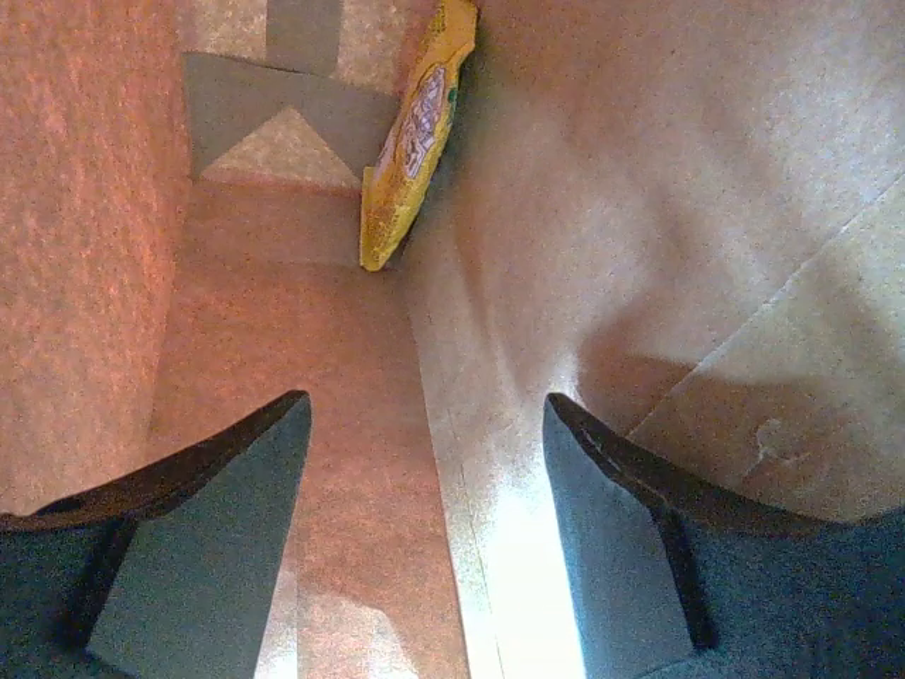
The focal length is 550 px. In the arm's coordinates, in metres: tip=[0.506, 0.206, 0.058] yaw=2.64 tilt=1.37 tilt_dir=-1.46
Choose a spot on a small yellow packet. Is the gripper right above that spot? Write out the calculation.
Small yellow packet: pixel (393, 184)
Going straight down, the gripper lands at: (555, 405)
Offset right in the image ≈ -0.104 m
Offset up in the image ≈ 0.098 m
Image right, in the arm's axes = (cos(yaw), sin(yaw)) = (cos(2.64), sin(2.64)) = (-0.877, 0.481)
Image up, in the arm's axes = (-sin(yaw), cos(yaw)) = (-0.481, -0.877)
Move = offset right × image right + offset up × image up = -0.104 × (-0.877, 0.481) + 0.098 × (-0.481, -0.877) = (0.044, -0.136) m
Goal = tip + move = (0.506, 0.206) + (0.044, -0.136) = (0.550, 0.070) m
Length of the move = √(0.044² + (-0.136)²) = 0.143 m
Lined up (within 0.02 m)? 0.143 ≥ 0.02, so no
